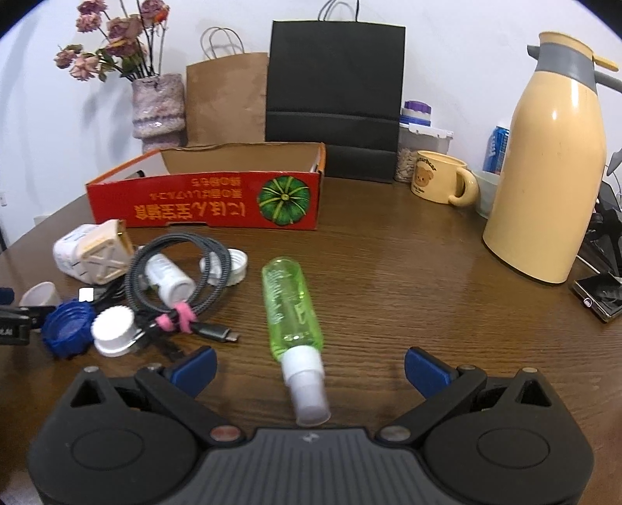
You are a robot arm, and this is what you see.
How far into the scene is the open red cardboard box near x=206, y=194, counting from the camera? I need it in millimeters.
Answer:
309 mm
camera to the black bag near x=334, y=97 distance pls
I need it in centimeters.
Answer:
45.7 cm
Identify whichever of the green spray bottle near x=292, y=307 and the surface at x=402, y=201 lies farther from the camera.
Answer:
The surface at x=402, y=201
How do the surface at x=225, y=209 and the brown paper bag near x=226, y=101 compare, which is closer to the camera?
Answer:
The surface at x=225, y=209
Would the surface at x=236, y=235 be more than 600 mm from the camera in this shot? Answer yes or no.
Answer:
No
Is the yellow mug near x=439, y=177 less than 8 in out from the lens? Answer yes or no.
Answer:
No
